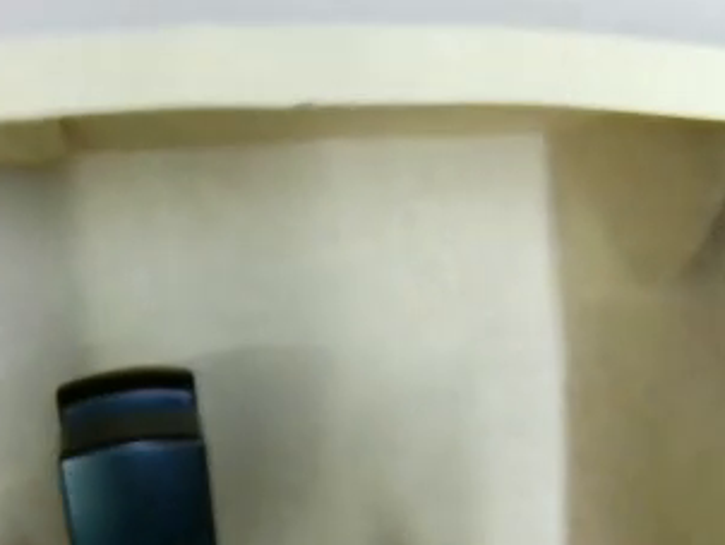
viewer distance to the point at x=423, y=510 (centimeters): 22
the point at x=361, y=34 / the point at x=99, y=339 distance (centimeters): 11
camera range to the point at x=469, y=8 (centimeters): 23
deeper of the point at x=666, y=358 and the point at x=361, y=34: point at x=666, y=358
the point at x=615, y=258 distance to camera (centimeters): 20
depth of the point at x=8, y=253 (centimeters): 19
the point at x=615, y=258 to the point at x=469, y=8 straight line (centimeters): 8
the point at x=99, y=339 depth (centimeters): 20
